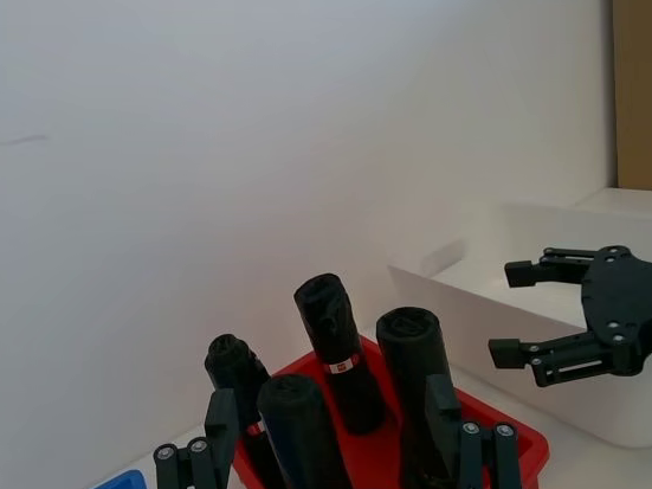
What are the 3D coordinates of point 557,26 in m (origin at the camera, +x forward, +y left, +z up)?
(0.714, -0.353, 0.332)

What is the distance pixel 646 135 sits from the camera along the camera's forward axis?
75.8 centimetres

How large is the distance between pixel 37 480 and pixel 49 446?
1.42 inches

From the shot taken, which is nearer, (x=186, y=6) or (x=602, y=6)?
(x=186, y=6)

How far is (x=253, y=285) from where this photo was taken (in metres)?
0.541

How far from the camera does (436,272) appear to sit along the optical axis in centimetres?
59.3

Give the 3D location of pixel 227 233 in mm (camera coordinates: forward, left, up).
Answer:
(513, 109, 12)

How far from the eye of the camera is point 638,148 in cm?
77.8

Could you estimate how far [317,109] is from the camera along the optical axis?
0.541 metres

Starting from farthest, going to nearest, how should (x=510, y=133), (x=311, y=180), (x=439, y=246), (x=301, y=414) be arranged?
(x=510, y=133) → (x=439, y=246) → (x=311, y=180) → (x=301, y=414)

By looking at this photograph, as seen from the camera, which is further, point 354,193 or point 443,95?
point 443,95

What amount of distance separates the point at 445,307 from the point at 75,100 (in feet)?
1.323

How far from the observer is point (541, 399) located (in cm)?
41.1

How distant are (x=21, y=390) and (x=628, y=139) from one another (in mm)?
927

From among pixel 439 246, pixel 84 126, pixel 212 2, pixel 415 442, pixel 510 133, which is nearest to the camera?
pixel 415 442

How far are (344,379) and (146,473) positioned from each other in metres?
0.252

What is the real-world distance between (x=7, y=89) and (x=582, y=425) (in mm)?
562

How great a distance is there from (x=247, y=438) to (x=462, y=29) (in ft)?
1.856

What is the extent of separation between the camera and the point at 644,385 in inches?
12.93

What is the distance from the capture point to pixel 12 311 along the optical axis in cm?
41.9

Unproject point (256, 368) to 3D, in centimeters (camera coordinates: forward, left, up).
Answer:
(36.0, 5.4, -9.6)

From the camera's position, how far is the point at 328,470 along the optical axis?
287mm

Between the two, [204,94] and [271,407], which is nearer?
[271,407]
